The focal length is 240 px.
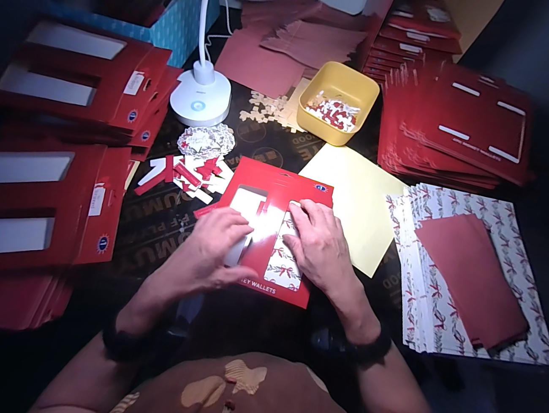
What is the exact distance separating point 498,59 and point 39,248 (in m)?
1.265

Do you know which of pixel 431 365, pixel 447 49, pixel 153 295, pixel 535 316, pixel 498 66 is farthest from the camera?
pixel 498 66

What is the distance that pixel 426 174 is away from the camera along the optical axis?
47.1cm

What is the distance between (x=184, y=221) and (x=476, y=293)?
1.561 feet

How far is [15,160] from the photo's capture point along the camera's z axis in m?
0.356

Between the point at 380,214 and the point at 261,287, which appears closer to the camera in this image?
the point at 261,287

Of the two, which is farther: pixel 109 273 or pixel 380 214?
pixel 380 214

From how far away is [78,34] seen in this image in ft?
1.500

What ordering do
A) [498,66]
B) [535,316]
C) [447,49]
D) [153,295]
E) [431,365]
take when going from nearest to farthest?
[153,295]
[535,316]
[447,49]
[431,365]
[498,66]

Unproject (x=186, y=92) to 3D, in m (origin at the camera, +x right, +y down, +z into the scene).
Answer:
(-0.185, -0.240, 0.516)

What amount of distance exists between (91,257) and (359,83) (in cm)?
61.2

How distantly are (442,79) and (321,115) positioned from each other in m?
0.268

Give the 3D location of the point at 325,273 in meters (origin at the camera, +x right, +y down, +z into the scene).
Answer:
(0.071, 0.094, 0.342)

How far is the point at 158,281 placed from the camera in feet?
0.971

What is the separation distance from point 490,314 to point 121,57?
2.369ft

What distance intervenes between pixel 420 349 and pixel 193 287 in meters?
0.333

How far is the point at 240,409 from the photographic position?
250 millimetres

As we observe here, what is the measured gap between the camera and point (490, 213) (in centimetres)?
44.2

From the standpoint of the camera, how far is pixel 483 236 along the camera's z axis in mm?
397

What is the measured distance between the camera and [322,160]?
518mm

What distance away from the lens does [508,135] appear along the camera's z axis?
1.588ft

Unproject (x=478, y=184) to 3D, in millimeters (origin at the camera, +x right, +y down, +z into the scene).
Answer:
(395, -43, 472)

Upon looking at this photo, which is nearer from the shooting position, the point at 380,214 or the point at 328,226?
the point at 328,226
